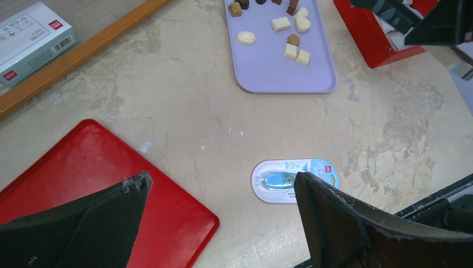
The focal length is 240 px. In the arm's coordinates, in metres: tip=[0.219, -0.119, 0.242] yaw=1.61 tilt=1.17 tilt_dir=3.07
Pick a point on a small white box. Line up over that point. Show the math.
Small white box: at (37, 34)
Going straight down, the gripper lands at: (192, 199)
Gap right in the image ~ -0.222 m
Gap up in the image ~ 0.199 m
Image right, in the arm's axes = (cos(yaw), sin(yaw)) = (cos(1.61), sin(1.61)) = (-0.039, 0.999)
Image up, in the arm's axes = (-sin(yaw), cos(yaw)) = (-0.999, -0.039)
Move = gap right * image right + gap up * image up = -0.222 * (-0.039, 0.999) + 0.199 * (-0.999, -0.039) = (-0.190, -0.230) m
New position = tip + move = (0.219, -0.119) + (-0.190, -0.230) = (0.029, -0.349) m
Length of the move = sqrt((-0.190)**2 + (-0.230)**2) = 0.298 m
Lined up before the move (within 0.02 m)? 0.298 >= 0.02, so no
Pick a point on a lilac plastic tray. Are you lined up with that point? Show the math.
Lilac plastic tray: at (268, 73)
Going straight down, the gripper lands at: (192, 199)
Gap right in the image ~ 0.125 m
Gap up in the image ~ 0.235 m
Image right, in the arm's axes = (cos(yaw), sin(yaw)) = (cos(1.61), sin(1.61)) = (-0.039, 0.999)
Image up, in the arm's axes = (-sin(yaw), cos(yaw)) = (-0.999, -0.039)
Move = gap right * image right + gap up * image up = 0.125 * (-0.039, 0.999) + 0.235 * (-0.999, -0.039) = (-0.240, 0.116) m
New position = tip + move = (0.219, -0.119) + (-0.240, 0.116) = (-0.021, -0.003) m
Length of the move = sqrt((-0.240)**2 + 0.116**2) = 0.267 m
Lined up (within 0.02 m)? 0.267 >= 0.02, so no
